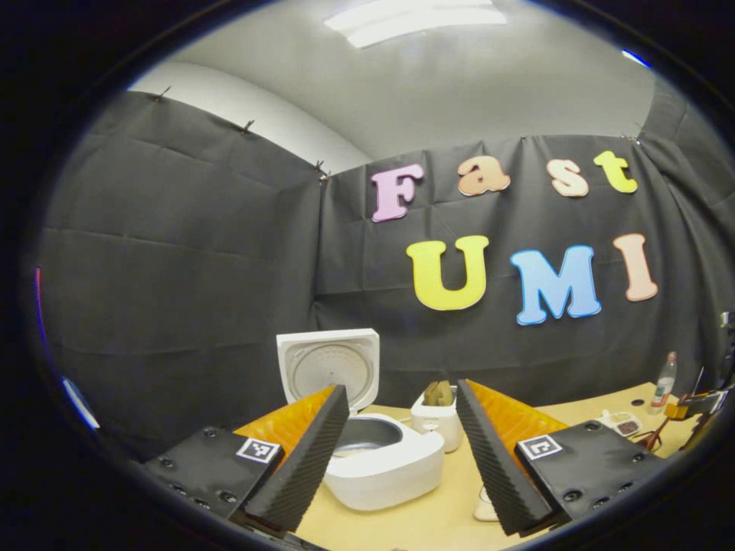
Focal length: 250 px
Pixel column 545, row 362 sits 2.2 ft from the camera.
Comparing pixel column 410, row 162 and pixel column 348, row 145, the smaller distance from the camera belongs to pixel column 410, row 162.
For pixel column 454, row 124 versus pixel column 258, row 284, the deeper object is pixel column 454, row 124.
Pixel column 253, row 332 has a depth from the camera of 3.2 ft.
The straight-line distance between pixel column 258, row 284 and pixel column 253, row 332 is 0.8 ft.
